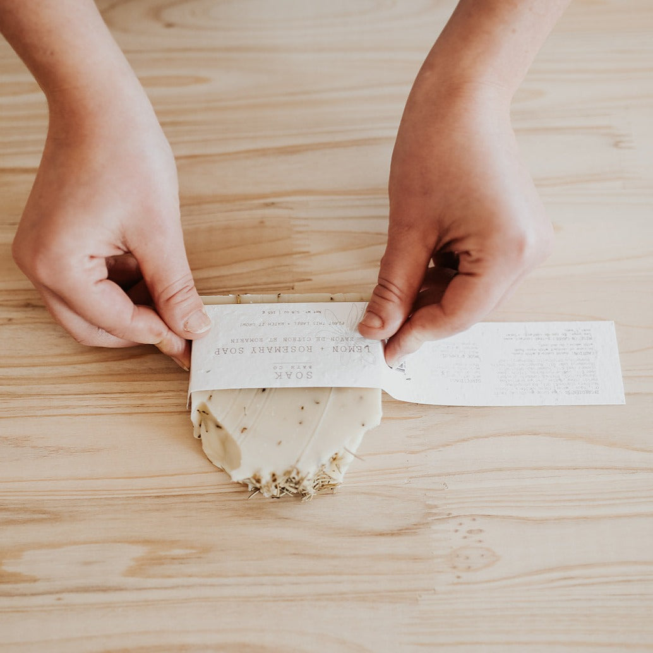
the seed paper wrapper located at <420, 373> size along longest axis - 8 in
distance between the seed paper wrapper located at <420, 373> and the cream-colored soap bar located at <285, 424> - 3 in
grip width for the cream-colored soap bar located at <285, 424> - 3 in
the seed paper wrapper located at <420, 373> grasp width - 2 in
